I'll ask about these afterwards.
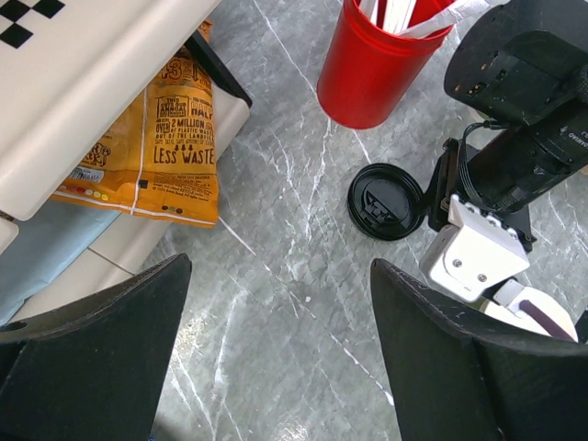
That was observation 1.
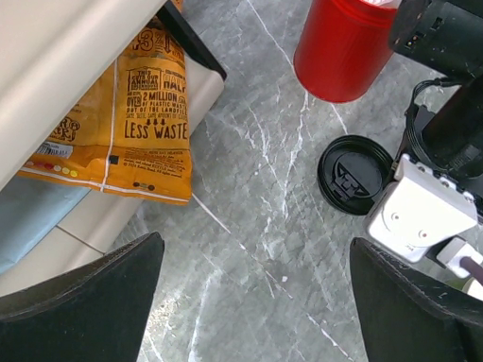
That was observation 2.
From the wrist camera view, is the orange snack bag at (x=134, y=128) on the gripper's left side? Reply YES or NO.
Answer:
YES
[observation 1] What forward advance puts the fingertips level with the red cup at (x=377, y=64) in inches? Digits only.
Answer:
10.6
